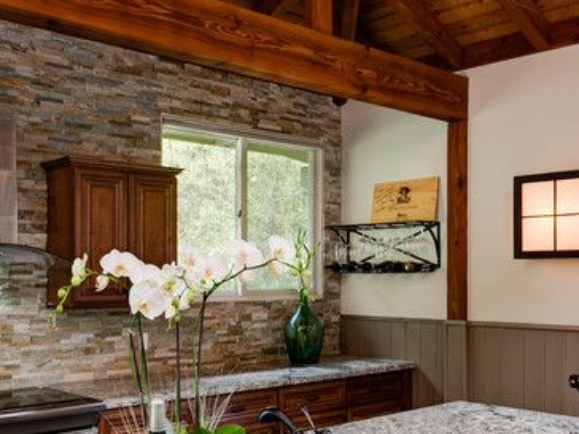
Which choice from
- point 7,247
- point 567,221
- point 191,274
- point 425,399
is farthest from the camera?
point 425,399

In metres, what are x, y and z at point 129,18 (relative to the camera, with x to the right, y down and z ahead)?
(-0.66, -0.81, 3.21)

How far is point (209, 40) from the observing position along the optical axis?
354cm

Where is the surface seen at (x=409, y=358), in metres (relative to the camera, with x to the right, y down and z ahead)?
(0.83, 0.99, 5.44)

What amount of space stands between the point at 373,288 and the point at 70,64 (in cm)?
268

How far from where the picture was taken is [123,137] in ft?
15.3

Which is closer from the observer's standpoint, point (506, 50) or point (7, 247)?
point (7, 247)

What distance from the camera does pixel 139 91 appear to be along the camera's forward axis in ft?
15.7

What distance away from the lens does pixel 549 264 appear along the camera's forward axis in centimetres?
476

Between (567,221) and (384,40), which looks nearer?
(567,221)

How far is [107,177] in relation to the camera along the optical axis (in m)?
4.19

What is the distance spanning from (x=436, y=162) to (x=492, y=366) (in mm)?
1429

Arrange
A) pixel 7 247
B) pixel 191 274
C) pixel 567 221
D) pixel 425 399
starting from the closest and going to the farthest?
pixel 191 274, pixel 7 247, pixel 567 221, pixel 425 399

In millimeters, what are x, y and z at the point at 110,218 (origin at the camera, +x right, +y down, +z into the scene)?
(-976, 14, 4193)

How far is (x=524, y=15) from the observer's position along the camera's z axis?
473cm

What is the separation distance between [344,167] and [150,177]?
2.04m

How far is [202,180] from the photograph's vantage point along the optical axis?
522 cm

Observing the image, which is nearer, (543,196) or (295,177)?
(543,196)

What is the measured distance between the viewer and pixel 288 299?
554cm

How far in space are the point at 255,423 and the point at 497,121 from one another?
2.44m

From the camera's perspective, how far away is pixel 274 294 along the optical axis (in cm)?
548

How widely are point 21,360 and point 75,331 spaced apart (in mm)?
361

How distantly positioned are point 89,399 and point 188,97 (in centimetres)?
217
